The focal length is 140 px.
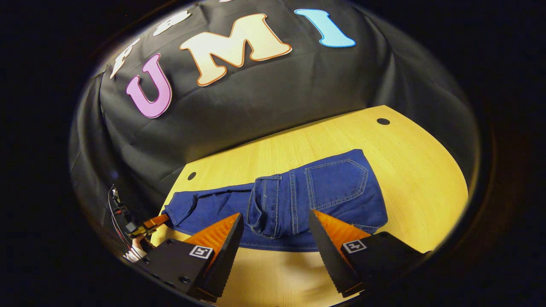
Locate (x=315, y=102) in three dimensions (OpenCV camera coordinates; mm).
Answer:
(167, -247, 496)

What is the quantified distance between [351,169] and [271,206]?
0.631ft

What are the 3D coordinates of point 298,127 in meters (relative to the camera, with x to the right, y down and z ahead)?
(0.109, -0.146, 0.584)

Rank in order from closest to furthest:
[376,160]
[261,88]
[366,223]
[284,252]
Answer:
1. [366,223]
2. [284,252]
3. [376,160]
4. [261,88]

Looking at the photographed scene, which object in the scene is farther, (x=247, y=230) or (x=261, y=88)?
(x=261, y=88)

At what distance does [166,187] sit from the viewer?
715mm

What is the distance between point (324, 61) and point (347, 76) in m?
0.122

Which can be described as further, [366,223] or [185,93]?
[185,93]

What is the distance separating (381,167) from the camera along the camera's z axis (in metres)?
0.281

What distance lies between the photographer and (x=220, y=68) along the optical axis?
1.208ft

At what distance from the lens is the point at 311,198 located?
0.249 m

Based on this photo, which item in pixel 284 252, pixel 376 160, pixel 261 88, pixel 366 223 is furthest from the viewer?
pixel 261 88

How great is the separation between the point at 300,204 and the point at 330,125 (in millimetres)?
405

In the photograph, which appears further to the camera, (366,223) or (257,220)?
(257,220)

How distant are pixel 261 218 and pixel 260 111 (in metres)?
0.434

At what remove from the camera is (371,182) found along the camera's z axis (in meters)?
0.205

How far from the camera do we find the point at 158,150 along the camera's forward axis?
1.835 ft

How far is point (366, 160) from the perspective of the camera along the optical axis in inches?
10.13

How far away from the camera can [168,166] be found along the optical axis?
640 mm

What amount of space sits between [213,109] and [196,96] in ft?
0.328

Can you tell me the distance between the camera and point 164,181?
27.23 inches

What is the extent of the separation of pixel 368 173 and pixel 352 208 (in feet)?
0.299

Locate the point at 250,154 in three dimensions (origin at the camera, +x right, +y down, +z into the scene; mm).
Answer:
(-95, -13, 559)
